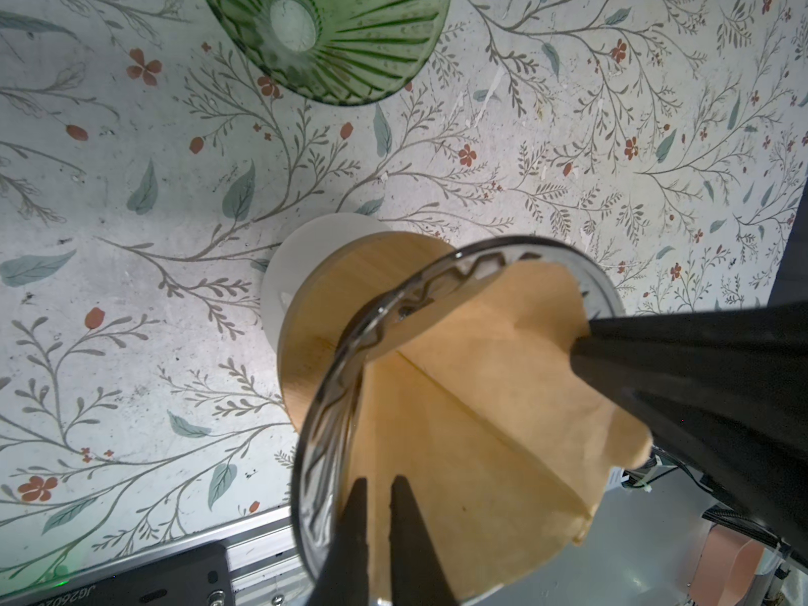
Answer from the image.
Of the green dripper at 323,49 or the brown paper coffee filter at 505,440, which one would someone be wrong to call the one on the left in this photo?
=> the brown paper coffee filter
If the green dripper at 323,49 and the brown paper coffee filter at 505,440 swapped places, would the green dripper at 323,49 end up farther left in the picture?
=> no
